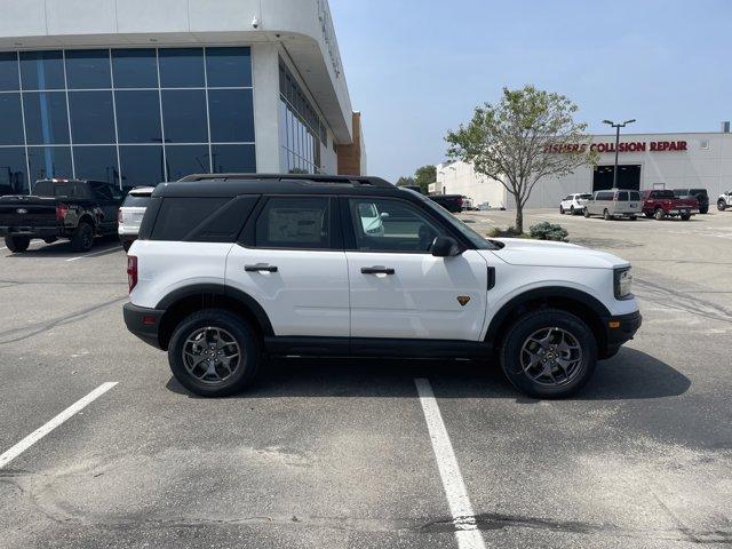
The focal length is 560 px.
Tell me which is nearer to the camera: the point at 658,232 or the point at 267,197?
the point at 267,197

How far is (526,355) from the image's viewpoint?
4695 millimetres

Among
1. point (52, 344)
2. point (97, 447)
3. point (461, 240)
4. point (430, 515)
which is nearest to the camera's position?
point (430, 515)

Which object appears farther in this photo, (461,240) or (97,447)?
(461,240)

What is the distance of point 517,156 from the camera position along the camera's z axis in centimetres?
1928

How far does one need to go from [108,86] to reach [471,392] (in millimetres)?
19520

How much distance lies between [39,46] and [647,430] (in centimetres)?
2236

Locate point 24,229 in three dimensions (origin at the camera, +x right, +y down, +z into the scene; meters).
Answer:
(-8.47, -1.12, 13.83)

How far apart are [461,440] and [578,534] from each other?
1.17 metres

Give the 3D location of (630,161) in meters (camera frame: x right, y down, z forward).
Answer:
(27.19, -11.57, 57.25)

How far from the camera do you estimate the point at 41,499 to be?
325cm

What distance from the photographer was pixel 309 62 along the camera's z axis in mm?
22656

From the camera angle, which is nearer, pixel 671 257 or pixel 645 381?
pixel 645 381

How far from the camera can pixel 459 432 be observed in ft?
13.5

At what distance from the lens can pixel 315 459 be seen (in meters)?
3.75

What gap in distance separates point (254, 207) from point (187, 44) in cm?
1705

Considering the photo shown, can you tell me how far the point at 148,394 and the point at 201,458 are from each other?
4.84 feet

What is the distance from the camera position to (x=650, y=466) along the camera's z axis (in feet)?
11.9

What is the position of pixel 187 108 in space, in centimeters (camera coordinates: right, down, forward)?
(-635, -590, 1977)

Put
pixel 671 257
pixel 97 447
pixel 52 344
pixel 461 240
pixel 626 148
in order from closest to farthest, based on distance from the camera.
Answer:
pixel 97 447, pixel 461 240, pixel 52 344, pixel 671 257, pixel 626 148

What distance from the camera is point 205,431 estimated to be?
419cm

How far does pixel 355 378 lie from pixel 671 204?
33730 mm

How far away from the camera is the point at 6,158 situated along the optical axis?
2050 cm
